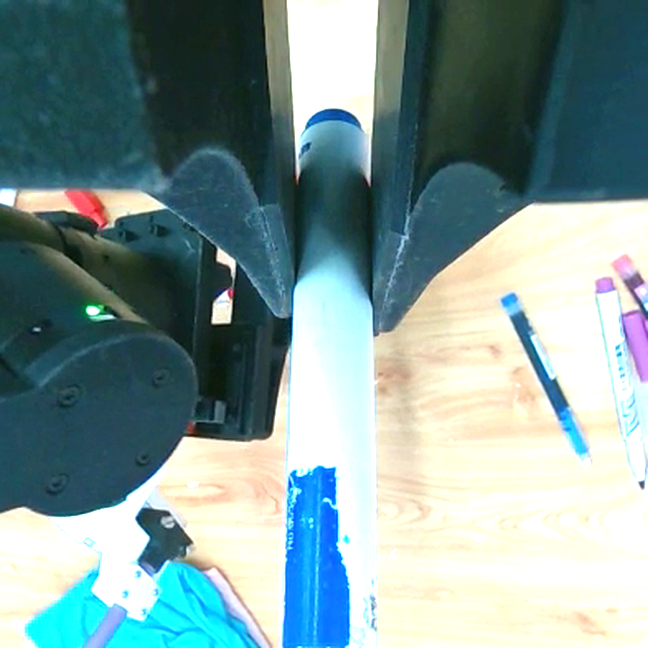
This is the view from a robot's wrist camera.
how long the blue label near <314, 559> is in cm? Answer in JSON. {"value_cm": 2.7}
